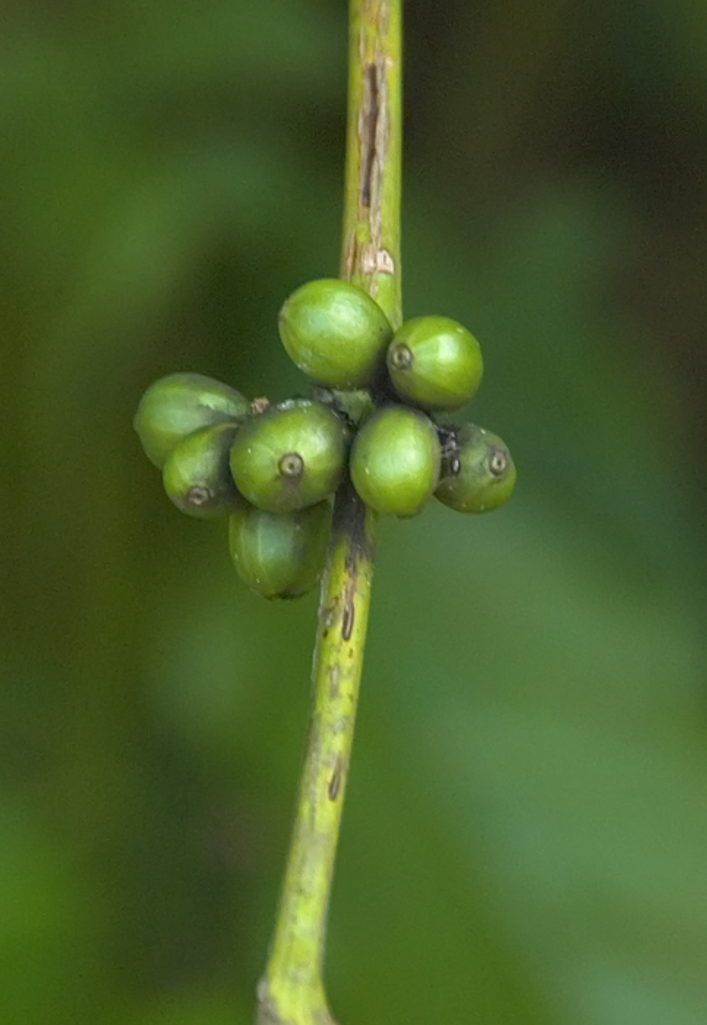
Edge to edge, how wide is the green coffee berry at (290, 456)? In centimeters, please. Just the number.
1.2
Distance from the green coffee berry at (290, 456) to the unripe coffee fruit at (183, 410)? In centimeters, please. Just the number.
2.4
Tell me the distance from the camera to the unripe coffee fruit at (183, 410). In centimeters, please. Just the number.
19.7
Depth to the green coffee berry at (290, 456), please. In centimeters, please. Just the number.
17.9
